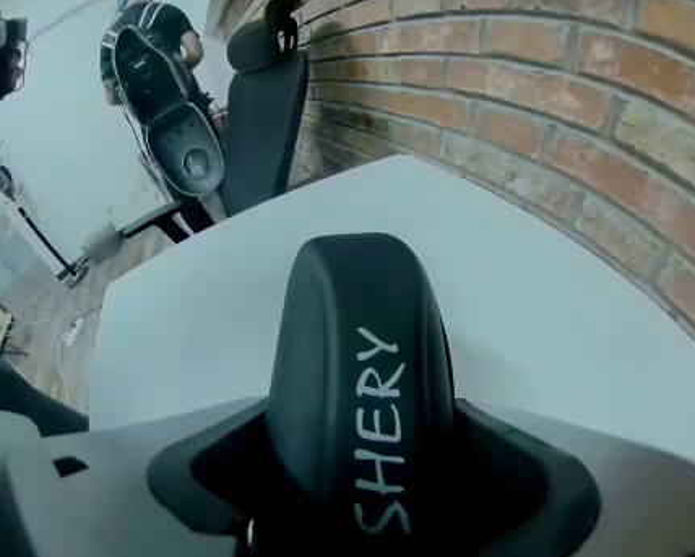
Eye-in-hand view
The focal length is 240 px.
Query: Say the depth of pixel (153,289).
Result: ~28.7 cm
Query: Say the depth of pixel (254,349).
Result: ~21.4 cm
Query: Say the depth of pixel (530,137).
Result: ~24.2 cm
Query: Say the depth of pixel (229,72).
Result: ~161.9 cm
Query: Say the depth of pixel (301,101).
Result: ~39.8 cm
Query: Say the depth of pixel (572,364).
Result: ~16.0 cm
